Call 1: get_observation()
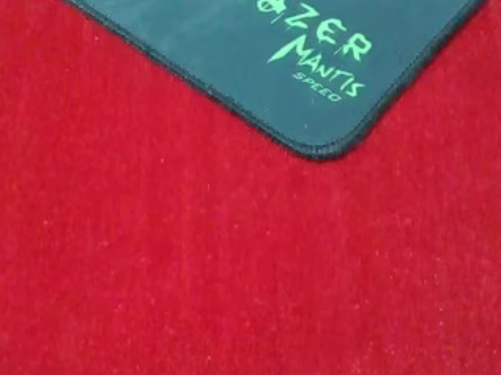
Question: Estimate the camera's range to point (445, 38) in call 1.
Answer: Around 43.0cm.

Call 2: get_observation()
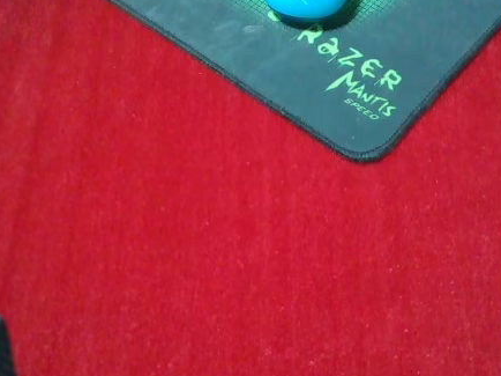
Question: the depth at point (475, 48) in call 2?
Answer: Maybe 43.0cm.

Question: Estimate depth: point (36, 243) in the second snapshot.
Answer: Roughly 38.1cm from the viewpoint.

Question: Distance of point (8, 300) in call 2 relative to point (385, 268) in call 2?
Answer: About 19.5cm apart.

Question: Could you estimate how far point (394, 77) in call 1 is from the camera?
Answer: 41.7cm.

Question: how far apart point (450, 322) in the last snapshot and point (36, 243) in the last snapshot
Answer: 22.0cm

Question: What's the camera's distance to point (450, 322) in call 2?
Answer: Around 34.8cm.

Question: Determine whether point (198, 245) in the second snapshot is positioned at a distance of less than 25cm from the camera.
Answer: no

